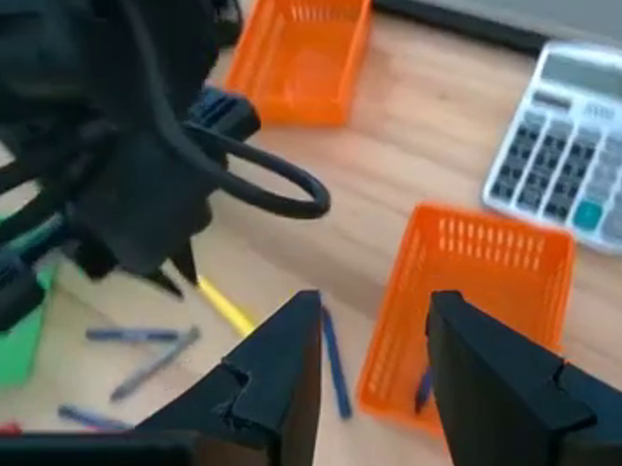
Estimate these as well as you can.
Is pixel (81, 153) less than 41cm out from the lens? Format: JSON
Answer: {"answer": true}
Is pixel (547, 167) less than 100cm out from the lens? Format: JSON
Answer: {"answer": true}
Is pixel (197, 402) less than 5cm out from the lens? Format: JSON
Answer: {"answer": false}
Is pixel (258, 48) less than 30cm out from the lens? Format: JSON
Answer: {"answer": false}
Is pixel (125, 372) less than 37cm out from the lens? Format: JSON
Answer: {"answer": false}
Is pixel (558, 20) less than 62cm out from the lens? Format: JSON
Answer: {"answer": false}
